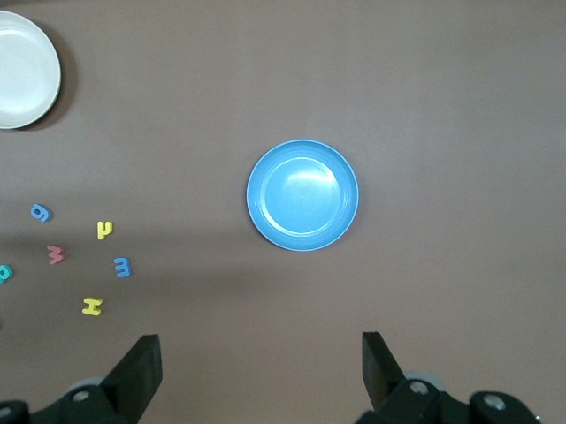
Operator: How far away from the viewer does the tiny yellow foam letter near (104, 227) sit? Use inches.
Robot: About 24.7 in from the camera.
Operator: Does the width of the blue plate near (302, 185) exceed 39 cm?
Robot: no
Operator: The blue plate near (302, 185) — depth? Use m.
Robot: 0.619 m.
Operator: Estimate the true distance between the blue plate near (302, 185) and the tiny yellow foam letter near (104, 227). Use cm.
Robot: Best guess: 37.2 cm.
